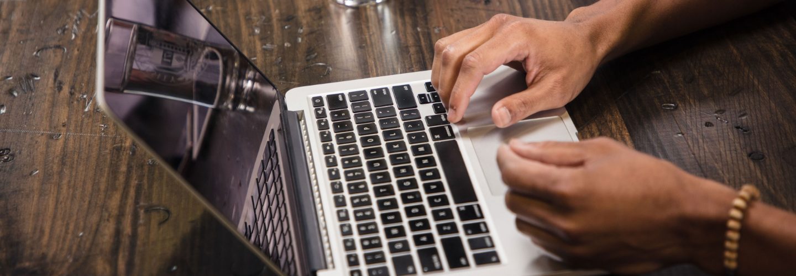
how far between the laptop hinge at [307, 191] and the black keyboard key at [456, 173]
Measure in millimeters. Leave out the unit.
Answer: 120
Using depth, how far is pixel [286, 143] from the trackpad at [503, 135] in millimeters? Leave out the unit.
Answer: 183
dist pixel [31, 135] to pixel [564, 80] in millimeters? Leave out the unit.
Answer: 478
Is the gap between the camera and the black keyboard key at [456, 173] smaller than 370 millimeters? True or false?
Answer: False
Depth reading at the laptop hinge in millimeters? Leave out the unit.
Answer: 725
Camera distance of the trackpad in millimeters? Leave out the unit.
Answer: 777
